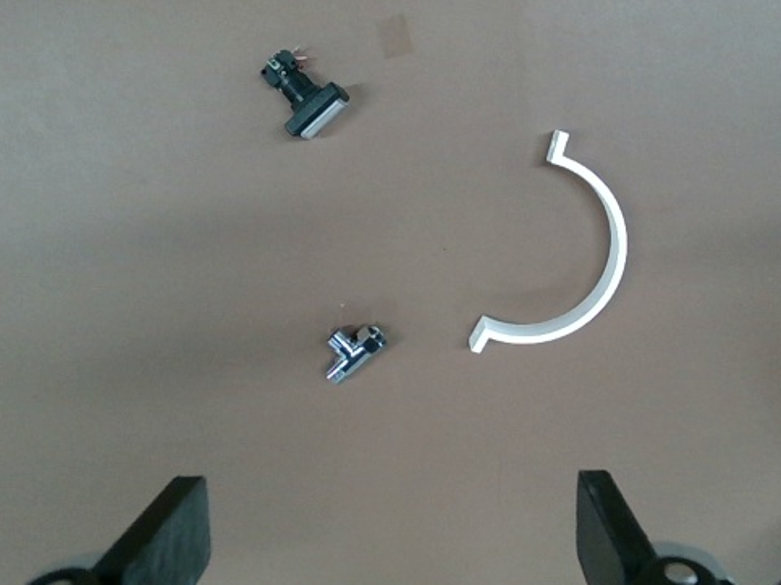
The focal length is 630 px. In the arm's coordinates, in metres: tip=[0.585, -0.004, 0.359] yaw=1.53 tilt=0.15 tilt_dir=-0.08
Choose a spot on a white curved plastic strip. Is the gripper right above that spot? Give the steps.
White curved plastic strip: pixel (489, 328)
Spot straight below the gripper: (425, 221)
Offset right in the image ≈ 0.053 m
Offset up in the image ≈ -0.089 m
Image right, in the arm's axes = (cos(yaw), sin(yaw)) = (cos(1.53), sin(1.53)) = (0.041, 0.999)
Image up, in the arm's axes = (-sin(yaw), cos(yaw)) = (-0.999, 0.041)
Move = offset right * image right + offset up * image up = 0.053 * (0.041, 0.999) + (-0.089) * (-0.999, 0.041) = (0.091, 0.049) m
Goal = tip + move = (0.585, -0.004) + (0.091, 0.049) = (0.676, 0.045) m
Length of the move = sqrt(0.091^2 + 0.049^2) = 0.103 m
Lined up (within 0.02 m)? 0.103 >= 0.02, so no
